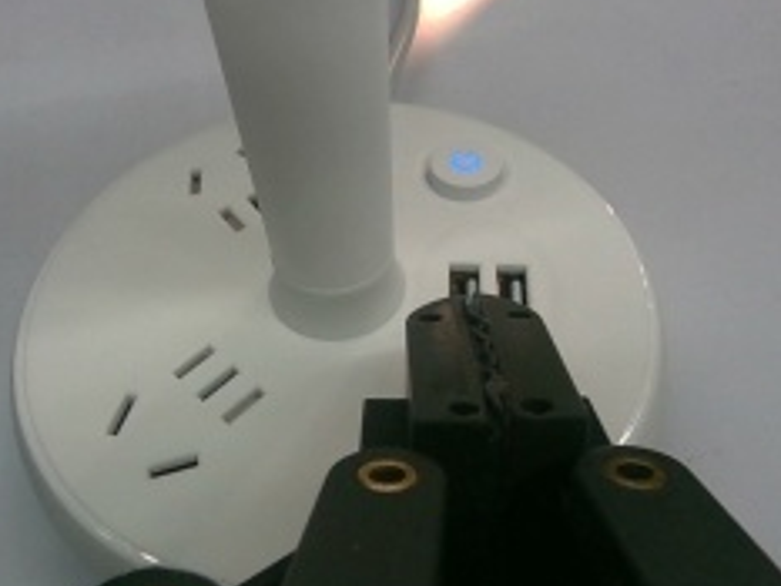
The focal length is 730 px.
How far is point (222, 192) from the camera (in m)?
0.151
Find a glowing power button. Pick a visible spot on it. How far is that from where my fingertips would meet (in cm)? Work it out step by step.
Where the fingertips would meet: at (461, 383), depth ≈ 11.4 cm
Glowing power button: at (464, 172), depth ≈ 14.8 cm
Ahead = object depth − fingertip depth = 14.8 − 11.4 = 3.4 cm
Right of the fingertips ≈ 0.4 cm
Down from the fingertips ≈ -4.1 cm
Distance = √(ahead² + right² + down²) = √(3.4² + 0.4² + (-4.1)²) = 5.3 cm
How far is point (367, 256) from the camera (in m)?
0.116
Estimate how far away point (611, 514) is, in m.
0.065
